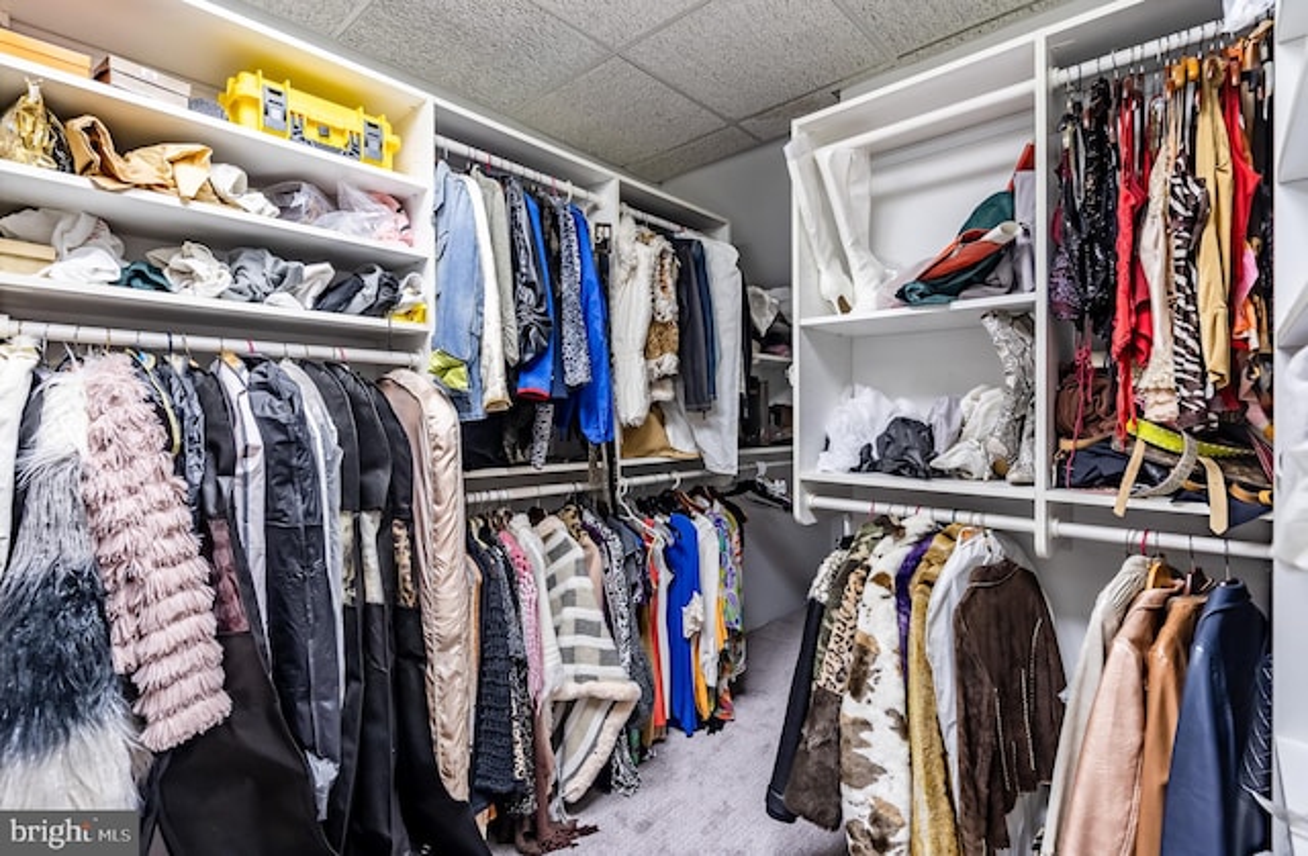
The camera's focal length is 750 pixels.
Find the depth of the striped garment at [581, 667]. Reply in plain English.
The z-distance from the camera to the striped garment at [581, 667] is 2.29 metres.

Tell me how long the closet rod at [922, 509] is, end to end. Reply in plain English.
The physical length of the closet rod at [922, 509] comes to roughly 0.64 metres.

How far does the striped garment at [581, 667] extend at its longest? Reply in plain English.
Judging from the image, the striped garment at [581, 667] is about 0.84 metres long.

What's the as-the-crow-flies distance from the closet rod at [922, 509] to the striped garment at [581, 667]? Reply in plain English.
The closet rod at [922, 509] and the striped garment at [581, 667] sit about 1.10 metres from each other.

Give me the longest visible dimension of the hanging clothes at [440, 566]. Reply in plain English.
In the real world, the longest dimension of the hanging clothes at [440, 566] is about 1.10 metres.

